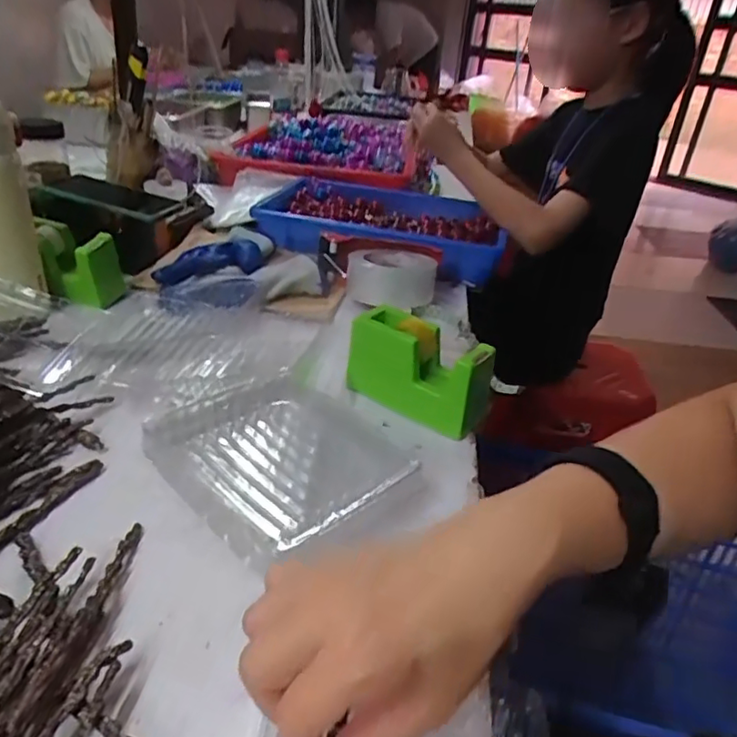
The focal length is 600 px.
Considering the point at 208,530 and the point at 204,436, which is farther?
the point at 204,436

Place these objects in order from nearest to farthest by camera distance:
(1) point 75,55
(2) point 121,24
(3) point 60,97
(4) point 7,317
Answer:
(4) point 7,317, (2) point 121,24, (3) point 60,97, (1) point 75,55

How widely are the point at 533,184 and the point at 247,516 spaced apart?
1.07 metres

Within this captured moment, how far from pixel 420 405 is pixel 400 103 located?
157.4 cm

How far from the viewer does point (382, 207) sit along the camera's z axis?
982mm

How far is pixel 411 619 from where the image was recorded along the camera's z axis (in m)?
0.24

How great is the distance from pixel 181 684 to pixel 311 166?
0.87 meters

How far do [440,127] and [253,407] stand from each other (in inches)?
22.39

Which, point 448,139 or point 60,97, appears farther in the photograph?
point 60,97

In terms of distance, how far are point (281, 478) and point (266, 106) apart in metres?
1.31

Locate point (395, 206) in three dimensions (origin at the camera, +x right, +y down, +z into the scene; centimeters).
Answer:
(4.5, -27.4, 100.3)

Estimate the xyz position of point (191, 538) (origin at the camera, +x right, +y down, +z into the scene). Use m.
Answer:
(-0.121, 0.116, 0.406)

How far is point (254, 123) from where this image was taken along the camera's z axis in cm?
157.1

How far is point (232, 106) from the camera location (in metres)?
1.67

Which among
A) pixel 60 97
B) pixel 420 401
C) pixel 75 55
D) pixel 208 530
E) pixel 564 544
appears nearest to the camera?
pixel 564 544

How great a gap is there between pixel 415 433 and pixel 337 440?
0.08m

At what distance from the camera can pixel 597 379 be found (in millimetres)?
1248

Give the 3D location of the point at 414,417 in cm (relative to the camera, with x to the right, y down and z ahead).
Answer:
(4.3, 4.5, 55.5)

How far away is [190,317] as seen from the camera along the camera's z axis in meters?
0.65

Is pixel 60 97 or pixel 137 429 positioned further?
pixel 60 97

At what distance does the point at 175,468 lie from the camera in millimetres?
457

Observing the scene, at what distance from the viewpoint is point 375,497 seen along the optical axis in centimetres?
41.2

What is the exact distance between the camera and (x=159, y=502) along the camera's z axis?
0.43 meters
